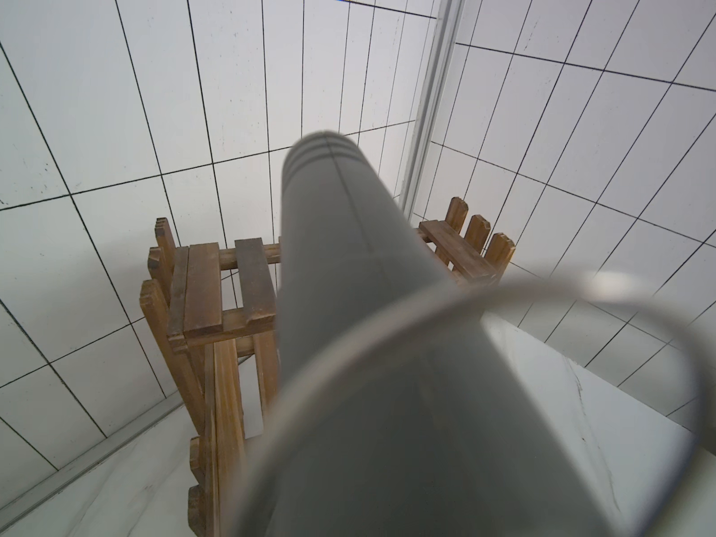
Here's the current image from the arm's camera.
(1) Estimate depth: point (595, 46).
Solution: 17.3 inches
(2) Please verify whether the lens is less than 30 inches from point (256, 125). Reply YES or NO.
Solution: YES
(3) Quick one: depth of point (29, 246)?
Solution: 9.4 inches
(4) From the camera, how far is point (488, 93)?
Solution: 21.4 inches
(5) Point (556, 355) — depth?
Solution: 22.9 inches
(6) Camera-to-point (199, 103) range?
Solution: 11.7 inches
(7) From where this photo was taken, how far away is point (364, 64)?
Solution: 17.3 inches
